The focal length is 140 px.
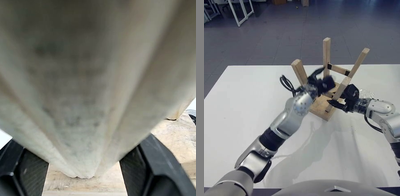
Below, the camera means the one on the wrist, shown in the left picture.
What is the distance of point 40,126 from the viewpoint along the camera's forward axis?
0.176 ft

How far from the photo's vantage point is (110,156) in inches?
2.78

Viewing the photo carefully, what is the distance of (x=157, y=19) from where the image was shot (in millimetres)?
37

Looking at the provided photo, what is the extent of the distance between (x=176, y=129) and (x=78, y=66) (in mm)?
189

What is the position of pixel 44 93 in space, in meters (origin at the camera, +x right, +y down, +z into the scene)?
(-0.018, -0.002, 0.043)

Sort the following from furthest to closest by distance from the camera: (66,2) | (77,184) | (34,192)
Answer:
1. (77,184)
2. (34,192)
3. (66,2)

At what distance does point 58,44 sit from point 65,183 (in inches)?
4.19

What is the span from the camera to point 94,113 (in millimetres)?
50

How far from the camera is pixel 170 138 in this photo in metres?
0.17

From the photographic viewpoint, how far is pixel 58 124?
5.3cm

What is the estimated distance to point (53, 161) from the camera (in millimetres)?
69

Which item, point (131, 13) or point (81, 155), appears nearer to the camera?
point (131, 13)

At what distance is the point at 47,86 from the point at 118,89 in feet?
0.07

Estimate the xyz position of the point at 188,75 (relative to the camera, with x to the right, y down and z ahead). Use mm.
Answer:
(27, -7, 45)

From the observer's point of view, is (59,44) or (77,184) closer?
(59,44)

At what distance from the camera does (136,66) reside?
1.68 inches

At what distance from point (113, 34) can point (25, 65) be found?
0.083 ft

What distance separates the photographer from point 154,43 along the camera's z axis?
0.132 feet

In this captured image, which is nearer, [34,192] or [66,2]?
[66,2]

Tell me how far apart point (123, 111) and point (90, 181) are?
3.19 inches

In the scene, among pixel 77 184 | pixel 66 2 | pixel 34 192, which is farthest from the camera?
pixel 77 184

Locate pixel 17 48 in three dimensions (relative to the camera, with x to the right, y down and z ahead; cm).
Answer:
(-2.1, -1.3, 3.5)
